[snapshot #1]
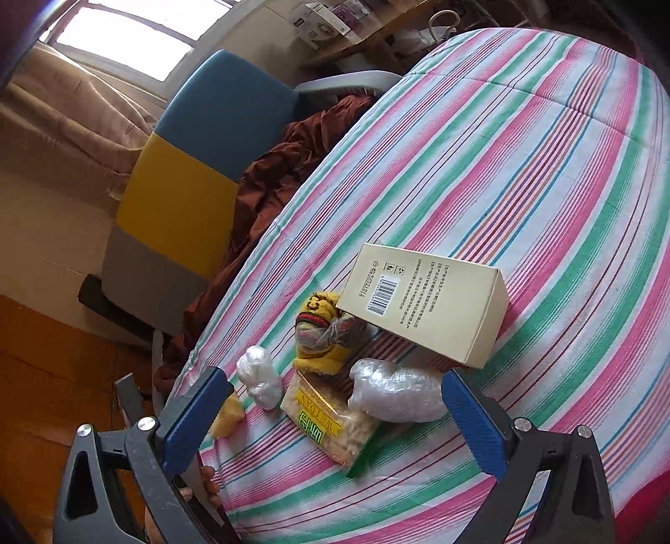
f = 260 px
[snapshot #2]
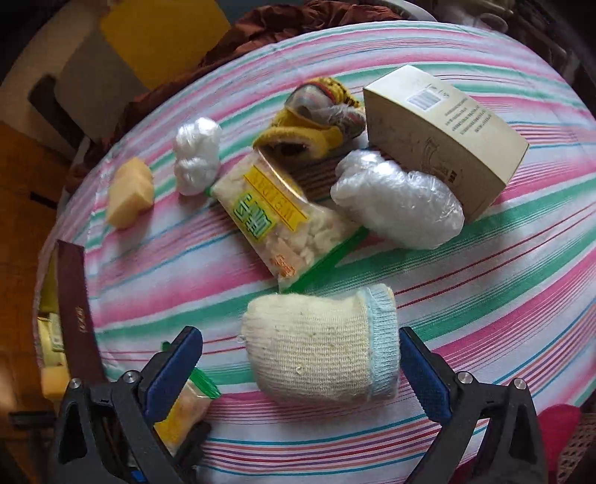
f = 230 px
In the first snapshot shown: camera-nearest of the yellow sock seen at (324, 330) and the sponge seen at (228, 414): the yellow sock
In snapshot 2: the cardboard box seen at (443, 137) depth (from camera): 0.084 m
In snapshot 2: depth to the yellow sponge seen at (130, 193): 0.167 m
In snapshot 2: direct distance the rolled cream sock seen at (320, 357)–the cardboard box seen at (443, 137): 0.118 m
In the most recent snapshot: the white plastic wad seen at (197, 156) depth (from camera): 0.160 m
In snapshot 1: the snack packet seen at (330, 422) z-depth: 0.177 m
